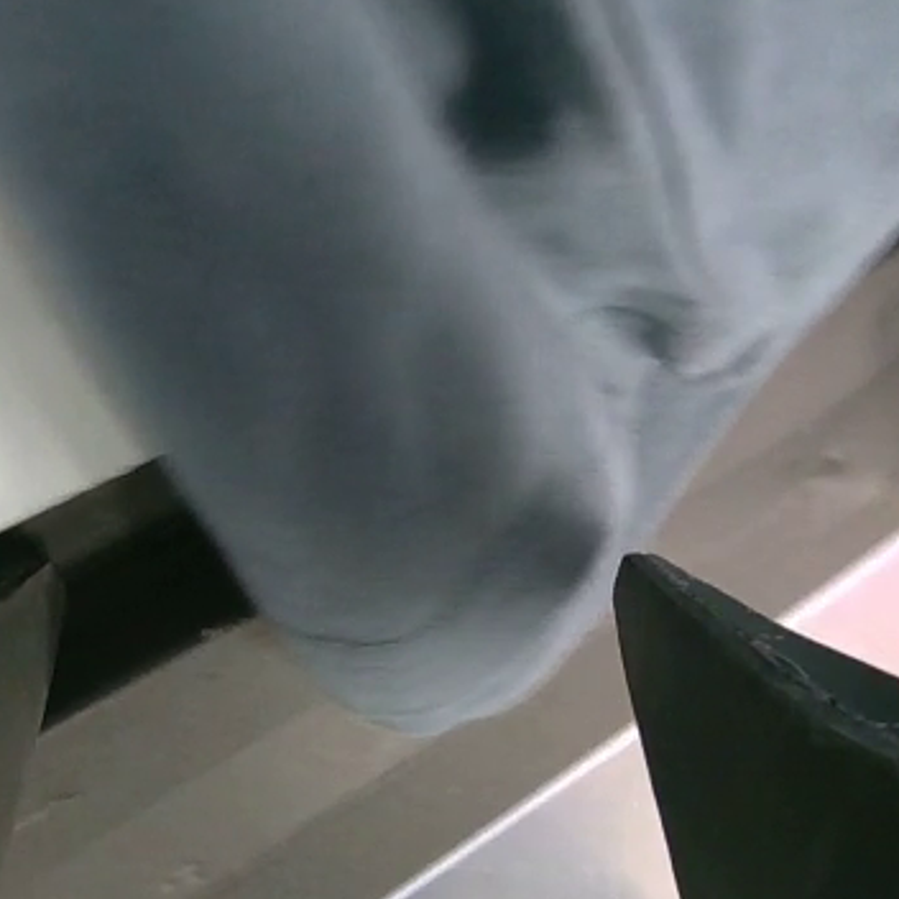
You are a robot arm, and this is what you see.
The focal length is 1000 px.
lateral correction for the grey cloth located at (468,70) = right
